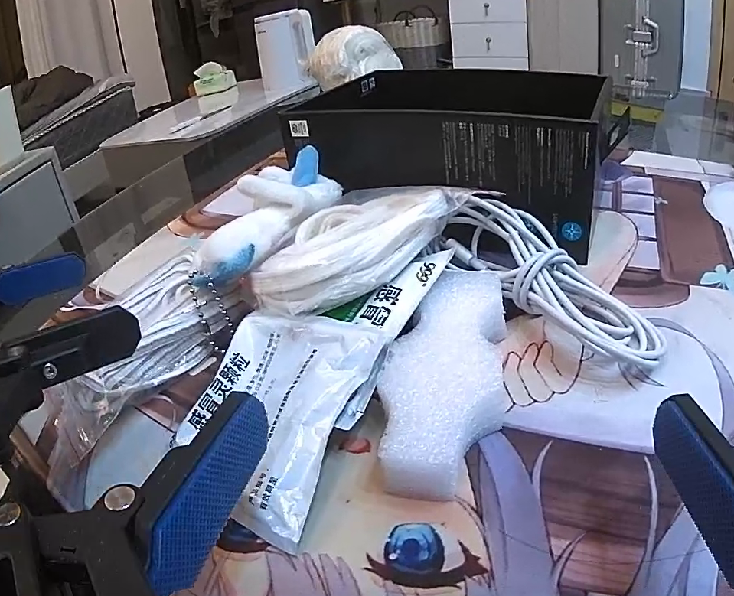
* **depth of the spot at pixel column 104, row 59:** 291.7 cm.
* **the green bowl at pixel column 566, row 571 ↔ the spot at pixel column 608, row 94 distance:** No green bowl in view.
* **estimated depth of the white-and-blue plush rabbit at pixel column 278, row 206:** 21.2 cm.
* **the open black box at pixel column 462, row 160 observed depth:** 21.5 cm.
* **the spot at pixel column 154, row 64 depth from viewpoint:** 275.2 cm.
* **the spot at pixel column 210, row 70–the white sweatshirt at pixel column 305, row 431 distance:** Not in frame.
